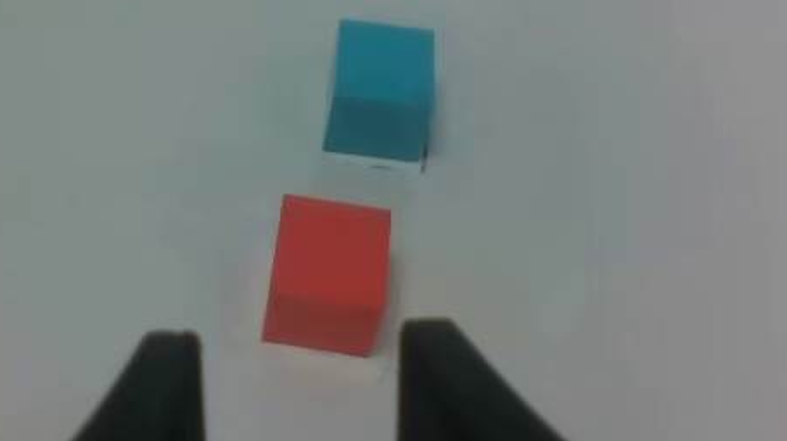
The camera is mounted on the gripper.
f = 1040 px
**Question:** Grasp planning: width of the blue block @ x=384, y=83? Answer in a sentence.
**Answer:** To fit around the blue block @ x=384, y=83, the fingers should spread 0.039 m.

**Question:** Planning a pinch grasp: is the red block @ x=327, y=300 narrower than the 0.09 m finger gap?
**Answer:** Yes

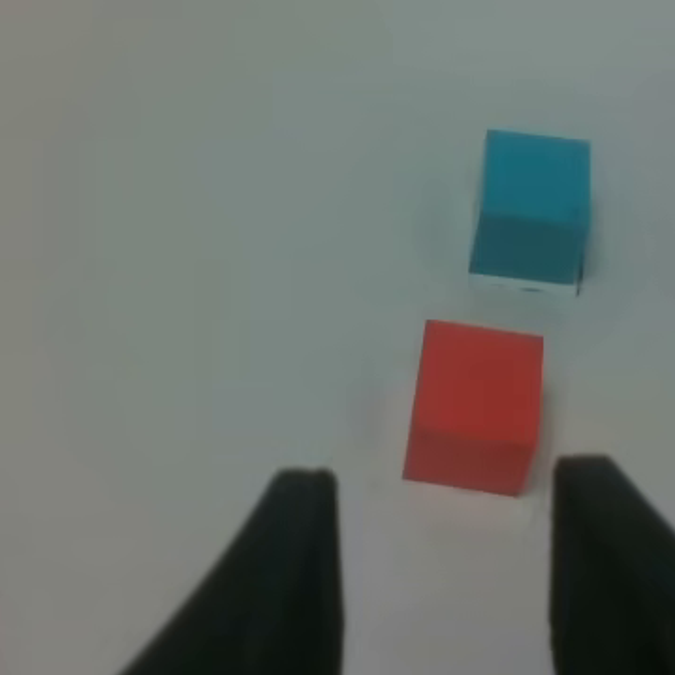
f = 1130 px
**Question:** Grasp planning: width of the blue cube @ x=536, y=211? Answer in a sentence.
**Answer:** To fit around the blue cube @ x=536, y=211, the fingers should spread 0.040 m.

